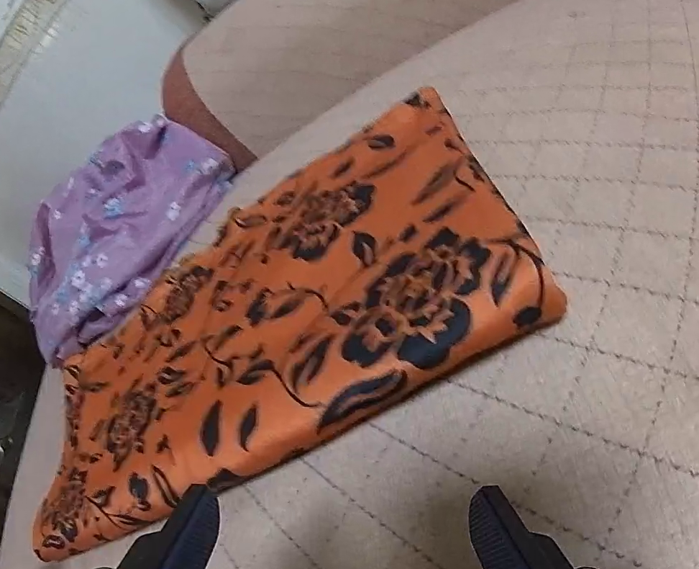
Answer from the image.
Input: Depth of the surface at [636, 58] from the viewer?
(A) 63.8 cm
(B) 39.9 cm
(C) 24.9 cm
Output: (C) 24.9 cm
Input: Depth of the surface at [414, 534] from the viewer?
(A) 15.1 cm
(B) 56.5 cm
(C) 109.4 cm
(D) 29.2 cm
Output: (A) 15.1 cm
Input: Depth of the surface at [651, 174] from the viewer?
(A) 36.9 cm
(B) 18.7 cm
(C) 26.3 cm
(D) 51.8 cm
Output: (B) 18.7 cm
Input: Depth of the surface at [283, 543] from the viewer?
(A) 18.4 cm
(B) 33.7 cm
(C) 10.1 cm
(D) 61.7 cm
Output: (A) 18.4 cm
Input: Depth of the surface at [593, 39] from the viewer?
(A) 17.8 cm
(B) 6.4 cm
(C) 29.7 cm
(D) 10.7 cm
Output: (C) 29.7 cm
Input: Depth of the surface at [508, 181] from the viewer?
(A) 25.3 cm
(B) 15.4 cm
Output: (A) 25.3 cm
